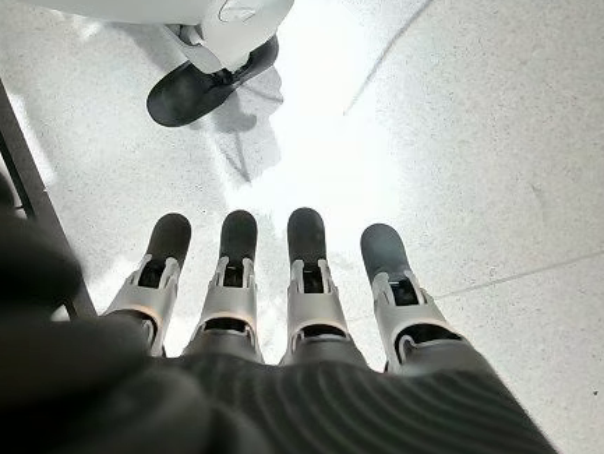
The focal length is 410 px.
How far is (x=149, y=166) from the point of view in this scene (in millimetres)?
535

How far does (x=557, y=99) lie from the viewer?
573mm

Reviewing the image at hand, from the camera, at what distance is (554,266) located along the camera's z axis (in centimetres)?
60.4

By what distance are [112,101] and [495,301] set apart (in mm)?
576

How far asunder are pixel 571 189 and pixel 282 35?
41.7 centimetres

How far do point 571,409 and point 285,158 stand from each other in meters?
0.528

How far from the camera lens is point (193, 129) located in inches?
20.97

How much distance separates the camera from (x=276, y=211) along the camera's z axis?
559 millimetres

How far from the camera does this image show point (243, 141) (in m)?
0.541

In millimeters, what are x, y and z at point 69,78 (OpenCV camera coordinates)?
(-303, -194, 509)

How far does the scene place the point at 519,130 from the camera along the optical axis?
1.882 ft

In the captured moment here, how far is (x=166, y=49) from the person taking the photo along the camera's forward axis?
51.4 cm

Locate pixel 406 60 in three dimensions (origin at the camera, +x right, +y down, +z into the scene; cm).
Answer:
(12.7, -20.7, 54.6)

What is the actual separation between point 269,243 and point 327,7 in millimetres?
303

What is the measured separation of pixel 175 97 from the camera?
0.498 metres

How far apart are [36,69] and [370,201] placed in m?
0.471

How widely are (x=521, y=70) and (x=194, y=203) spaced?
17.39 inches

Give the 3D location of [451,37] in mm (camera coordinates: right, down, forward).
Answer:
(180, -233, 547)
